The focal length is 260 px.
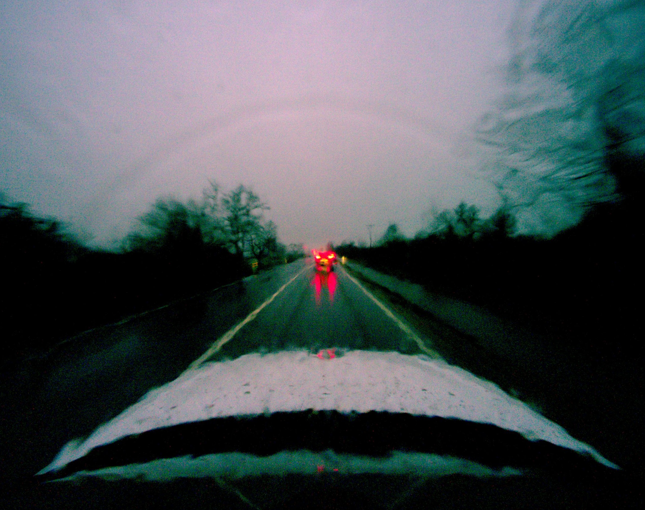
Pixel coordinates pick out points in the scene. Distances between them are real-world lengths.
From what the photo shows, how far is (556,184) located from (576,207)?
1.86 m

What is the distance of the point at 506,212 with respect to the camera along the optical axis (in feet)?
44.0

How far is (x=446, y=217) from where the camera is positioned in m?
15.3

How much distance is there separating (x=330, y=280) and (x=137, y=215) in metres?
13.9

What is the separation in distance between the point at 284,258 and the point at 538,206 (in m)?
34.2

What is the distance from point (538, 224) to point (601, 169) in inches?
158

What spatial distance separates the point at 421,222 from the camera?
16422mm

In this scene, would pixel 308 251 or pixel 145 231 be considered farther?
pixel 308 251

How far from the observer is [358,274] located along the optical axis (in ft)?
61.0

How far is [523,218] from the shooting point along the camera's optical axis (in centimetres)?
1244

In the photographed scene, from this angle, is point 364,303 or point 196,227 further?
point 196,227

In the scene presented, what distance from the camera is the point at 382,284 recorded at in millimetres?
12658

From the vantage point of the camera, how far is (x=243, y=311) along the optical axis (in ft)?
23.4

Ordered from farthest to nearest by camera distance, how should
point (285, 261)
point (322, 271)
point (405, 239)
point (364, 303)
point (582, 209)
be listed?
point (285, 261) → point (405, 239) → point (322, 271) → point (582, 209) → point (364, 303)

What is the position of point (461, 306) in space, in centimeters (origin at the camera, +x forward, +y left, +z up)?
(792, -418, -151)

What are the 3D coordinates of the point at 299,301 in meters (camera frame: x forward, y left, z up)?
(7.98, 0.69, -1.41)

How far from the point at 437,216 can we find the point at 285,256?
2957 cm

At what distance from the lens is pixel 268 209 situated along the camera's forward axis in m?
27.6

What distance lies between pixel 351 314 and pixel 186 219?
48.8ft

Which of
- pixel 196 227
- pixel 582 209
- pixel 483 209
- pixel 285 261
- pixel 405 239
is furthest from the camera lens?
pixel 285 261

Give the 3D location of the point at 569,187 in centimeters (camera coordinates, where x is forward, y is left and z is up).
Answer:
(1151, -1083, 291)

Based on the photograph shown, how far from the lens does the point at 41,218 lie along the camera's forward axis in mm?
8791

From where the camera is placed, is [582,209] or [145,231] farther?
[145,231]
